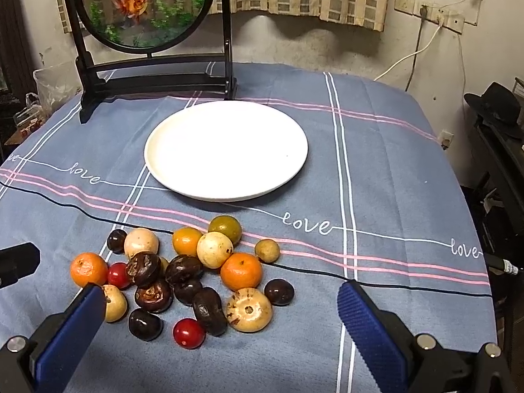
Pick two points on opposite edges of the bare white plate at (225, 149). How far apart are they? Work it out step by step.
Actual size ≈ 25.6 cm
Edge pixels: (143, 151), (308, 151)
Apparent size = 308 - 143 = 165 px
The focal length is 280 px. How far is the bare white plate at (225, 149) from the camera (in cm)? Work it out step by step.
Distance from the camera = focal length * actual size / apparent size = 280 * 25.6 / 165 = 43.4 cm
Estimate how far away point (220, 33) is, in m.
1.043
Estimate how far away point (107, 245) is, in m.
0.339
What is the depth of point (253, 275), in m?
0.284
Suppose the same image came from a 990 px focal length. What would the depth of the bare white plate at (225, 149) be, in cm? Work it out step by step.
Distance from the camera = focal length * actual size / apparent size = 990 * 25.6 / 165 = 153.6 cm
